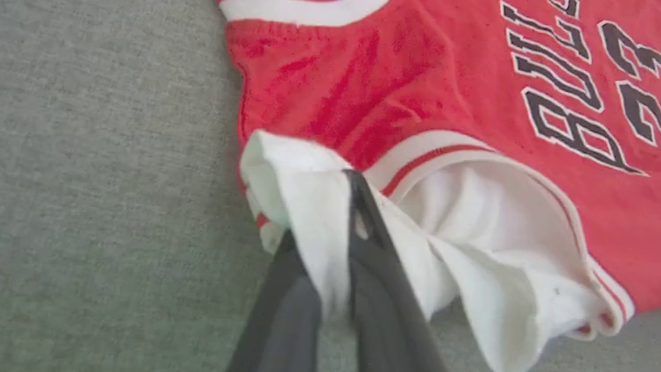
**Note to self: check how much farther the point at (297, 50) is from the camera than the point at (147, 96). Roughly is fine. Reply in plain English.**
Around 2 centimeters deeper.

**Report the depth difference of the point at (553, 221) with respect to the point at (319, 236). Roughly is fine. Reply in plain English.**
6 centimeters farther.

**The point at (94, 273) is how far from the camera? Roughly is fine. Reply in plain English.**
That's 12 centimeters.

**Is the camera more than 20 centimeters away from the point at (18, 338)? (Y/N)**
N

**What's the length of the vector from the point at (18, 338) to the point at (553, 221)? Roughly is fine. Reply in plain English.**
Around 16 centimeters, point to point.

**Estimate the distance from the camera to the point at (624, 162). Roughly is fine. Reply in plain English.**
The point at (624, 162) sits about 23 centimeters away.

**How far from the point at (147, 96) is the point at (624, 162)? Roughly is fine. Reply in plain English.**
Around 23 centimeters.

